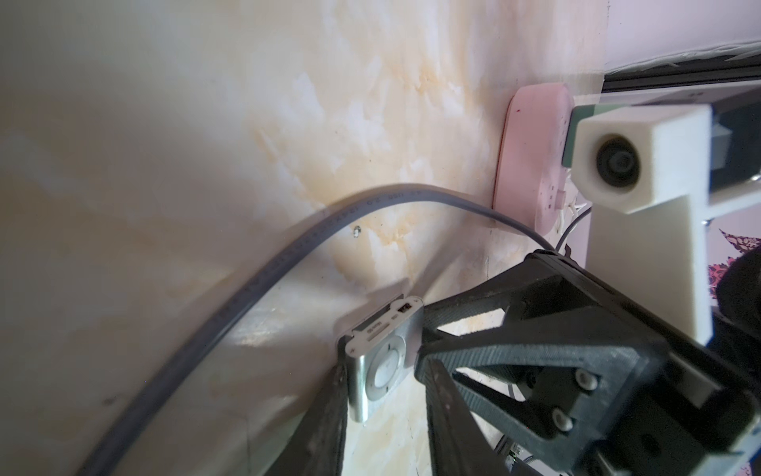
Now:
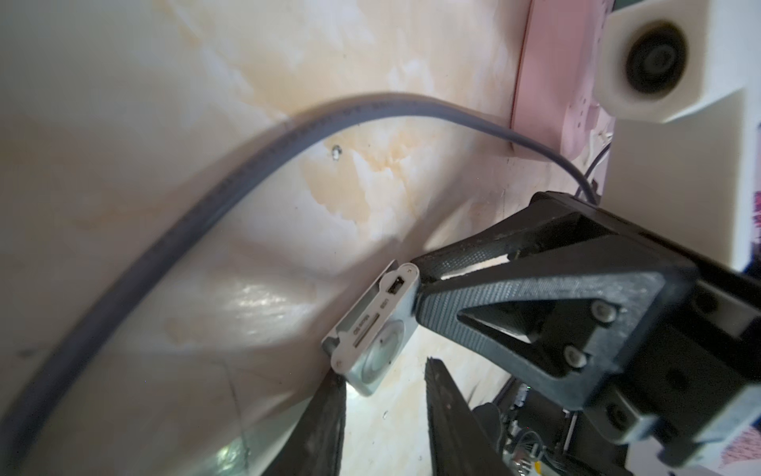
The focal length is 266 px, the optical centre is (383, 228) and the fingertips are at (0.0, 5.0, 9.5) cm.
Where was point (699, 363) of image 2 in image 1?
[669, 432]
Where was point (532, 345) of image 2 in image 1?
[523, 404]
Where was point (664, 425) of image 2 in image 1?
out of view
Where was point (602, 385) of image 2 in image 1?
[587, 449]
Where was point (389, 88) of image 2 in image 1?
[400, 181]
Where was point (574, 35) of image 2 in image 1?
[541, 140]
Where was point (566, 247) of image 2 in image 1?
[549, 316]
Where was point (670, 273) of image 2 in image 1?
[643, 348]
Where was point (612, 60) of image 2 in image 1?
[584, 157]
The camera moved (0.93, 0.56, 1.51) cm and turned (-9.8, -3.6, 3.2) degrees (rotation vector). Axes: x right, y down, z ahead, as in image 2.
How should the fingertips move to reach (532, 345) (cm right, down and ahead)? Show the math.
In image 1: (523, 404)
Lens distortion: small
With the camera's turn undone = (523, 404) rotated by (9.8, 3.6, -3.2) degrees = (539, 342)
Disparity in x = 539 - 532 = 7 px, too small to triangulate
Depth ≈ 11.1 cm
Right of the camera ≈ 6.2 cm
Down from the camera ≈ 4.6 cm
From the fingertips = (right, down, depth) - fingertips = (6.2, 4.6, 11.1) - (0.0, 5.0, 9.5) = (6.2, -0.4, 1.6) cm
Between the fingers? no
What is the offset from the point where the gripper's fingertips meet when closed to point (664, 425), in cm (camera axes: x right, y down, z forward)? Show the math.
In image 1: out of view, so can't triangulate
Depth ≈ 9.3 cm
Right of the camera ≈ 9.8 cm
Down from the camera ≈ 6.5 cm
From the fingertips = (right, down, depth) - fingertips = (9.8, 6.5, 9.3) - (0.0, 5.0, 9.5) = (9.8, 1.5, -0.2) cm
Between the fingers? no
